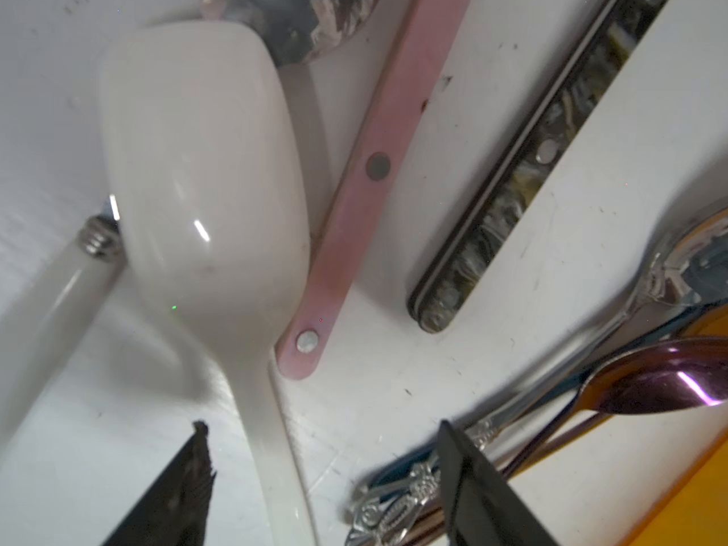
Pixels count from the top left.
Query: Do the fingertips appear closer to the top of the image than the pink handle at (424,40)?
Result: No
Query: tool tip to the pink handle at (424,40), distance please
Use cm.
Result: Approximately 9.5 cm
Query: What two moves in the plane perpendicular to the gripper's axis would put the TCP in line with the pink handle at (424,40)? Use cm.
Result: Right: 2.3 cm and up: 8.5 cm
